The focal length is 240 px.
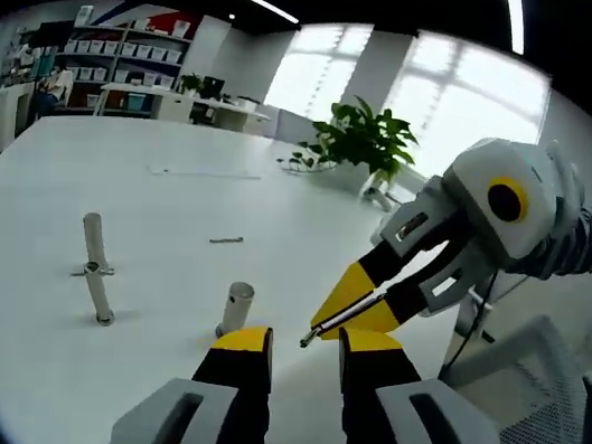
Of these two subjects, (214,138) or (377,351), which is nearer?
(377,351)

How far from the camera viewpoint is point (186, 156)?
57.0 centimetres

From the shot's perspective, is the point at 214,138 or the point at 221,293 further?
the point at 214,138

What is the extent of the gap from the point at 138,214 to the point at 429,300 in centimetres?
35.9

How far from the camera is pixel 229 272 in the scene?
27.5 centimetres

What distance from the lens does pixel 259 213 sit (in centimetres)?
44.3

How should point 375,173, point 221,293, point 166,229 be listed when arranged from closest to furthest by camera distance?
point 221,293
point 166,229
point 375,173

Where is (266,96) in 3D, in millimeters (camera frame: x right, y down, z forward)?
(-565, -2411, 4085)

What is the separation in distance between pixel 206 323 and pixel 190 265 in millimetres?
83

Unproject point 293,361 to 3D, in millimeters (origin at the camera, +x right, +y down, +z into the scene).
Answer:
(-3, 133, 198)

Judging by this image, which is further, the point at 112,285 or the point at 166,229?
the point at 166,229

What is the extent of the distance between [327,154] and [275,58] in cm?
436.2

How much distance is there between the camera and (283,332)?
0.743 ft

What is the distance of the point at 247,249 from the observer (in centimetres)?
33.0

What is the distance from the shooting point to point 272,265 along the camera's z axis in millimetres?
320

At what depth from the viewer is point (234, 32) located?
409.4 centimetres

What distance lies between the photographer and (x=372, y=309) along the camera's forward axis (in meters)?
0.13

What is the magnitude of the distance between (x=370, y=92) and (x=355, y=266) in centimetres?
304.9

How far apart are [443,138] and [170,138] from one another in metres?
2.51

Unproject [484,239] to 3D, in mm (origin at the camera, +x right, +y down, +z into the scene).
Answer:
(123, 11, 119)

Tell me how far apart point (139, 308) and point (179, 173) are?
353mm

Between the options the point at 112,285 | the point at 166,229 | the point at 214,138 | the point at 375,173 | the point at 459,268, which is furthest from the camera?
the point at 375,173

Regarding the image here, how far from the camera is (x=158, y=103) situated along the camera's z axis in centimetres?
235.8
